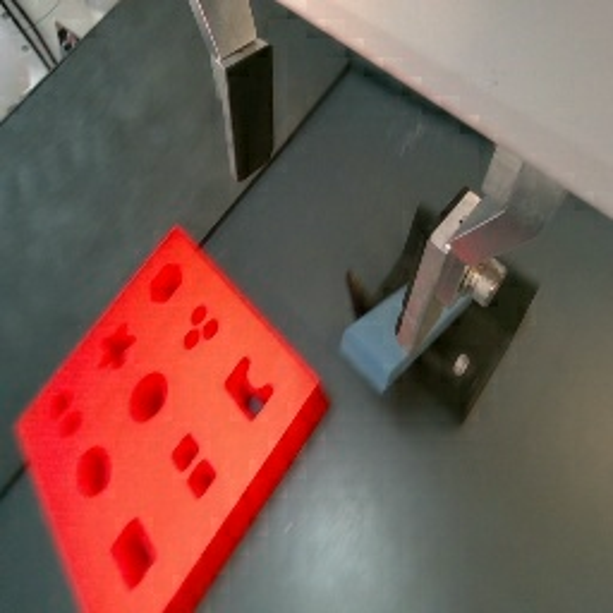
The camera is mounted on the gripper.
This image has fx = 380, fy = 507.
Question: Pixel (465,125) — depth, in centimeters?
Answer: Roughly 43.8 cm from the viewpoint.

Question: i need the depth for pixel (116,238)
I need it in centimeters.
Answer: Somewhere near 43.6 cm.

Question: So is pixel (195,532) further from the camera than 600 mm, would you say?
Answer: no

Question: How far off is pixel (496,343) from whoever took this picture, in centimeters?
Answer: Its depth is about 33.3 cm.

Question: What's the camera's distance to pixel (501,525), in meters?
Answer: Roughly 0.290 m.

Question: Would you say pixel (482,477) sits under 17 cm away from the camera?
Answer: no

